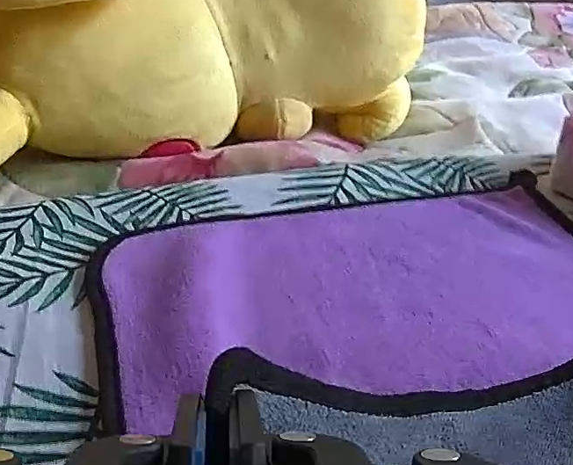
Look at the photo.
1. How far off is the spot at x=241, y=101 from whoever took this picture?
Approx. 50.3 centimeters.
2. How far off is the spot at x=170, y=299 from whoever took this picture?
Approx. 30.0 centimeters.
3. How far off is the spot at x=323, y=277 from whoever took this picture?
Approx. 32.4 centimeters.
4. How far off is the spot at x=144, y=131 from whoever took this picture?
Approx. 45.9 centimeters.
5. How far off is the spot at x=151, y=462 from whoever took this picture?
Approx. 9.7 centimeters.
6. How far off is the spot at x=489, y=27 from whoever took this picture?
Approx. 83.3 centimeters.
